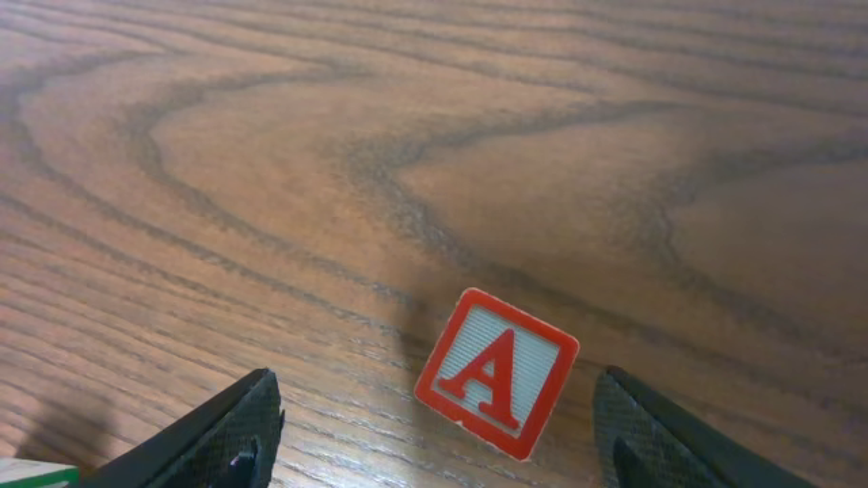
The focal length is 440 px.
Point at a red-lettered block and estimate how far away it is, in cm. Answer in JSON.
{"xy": [498, 366], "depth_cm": 9.7}
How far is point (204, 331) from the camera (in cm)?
15.3
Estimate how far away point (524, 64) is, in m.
0.158
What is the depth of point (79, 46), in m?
0.210
